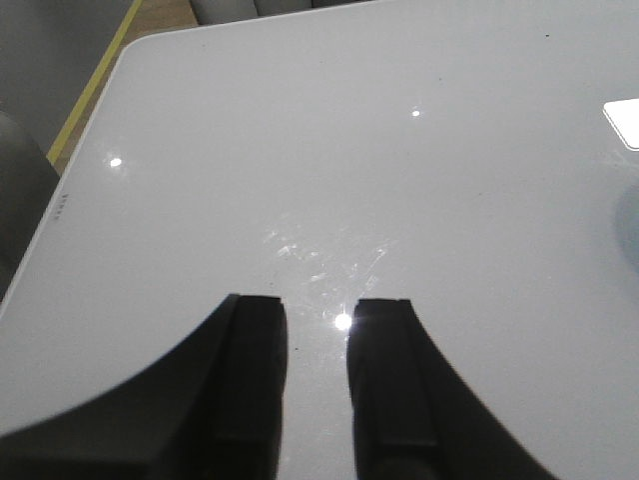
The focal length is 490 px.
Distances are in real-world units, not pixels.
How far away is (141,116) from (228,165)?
0.180 meters

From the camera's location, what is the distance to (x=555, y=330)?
14.83 inches

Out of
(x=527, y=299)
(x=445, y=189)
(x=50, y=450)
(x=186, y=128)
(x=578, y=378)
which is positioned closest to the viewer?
(x=50, y=450)

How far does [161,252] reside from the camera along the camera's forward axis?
19.38 inches

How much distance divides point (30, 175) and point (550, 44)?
0.731 meters

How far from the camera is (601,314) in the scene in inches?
14.95

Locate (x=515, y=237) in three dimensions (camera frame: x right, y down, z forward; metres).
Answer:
(0.174, 0.018, 0.439)

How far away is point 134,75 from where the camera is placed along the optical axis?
2.422ft

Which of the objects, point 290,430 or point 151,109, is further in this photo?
point 151,109

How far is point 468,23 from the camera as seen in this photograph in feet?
2.281

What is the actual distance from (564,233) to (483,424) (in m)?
0.407

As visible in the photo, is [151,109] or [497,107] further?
[151,109]

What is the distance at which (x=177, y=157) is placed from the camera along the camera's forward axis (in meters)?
0.593

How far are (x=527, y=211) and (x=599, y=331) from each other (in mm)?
126

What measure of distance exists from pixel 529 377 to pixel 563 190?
0.642 feet

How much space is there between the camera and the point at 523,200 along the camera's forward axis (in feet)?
1.531

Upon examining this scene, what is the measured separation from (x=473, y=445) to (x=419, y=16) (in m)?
0.750

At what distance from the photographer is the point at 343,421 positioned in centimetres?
35.5

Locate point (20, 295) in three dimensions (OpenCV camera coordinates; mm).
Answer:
(-293, 76, 482)

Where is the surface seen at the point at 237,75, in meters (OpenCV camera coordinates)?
(-0.118, -0.202, 0.698)

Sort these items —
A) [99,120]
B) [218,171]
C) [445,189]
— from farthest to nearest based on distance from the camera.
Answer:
[99,120] → [218,171] → [445,189]

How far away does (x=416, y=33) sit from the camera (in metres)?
0.700
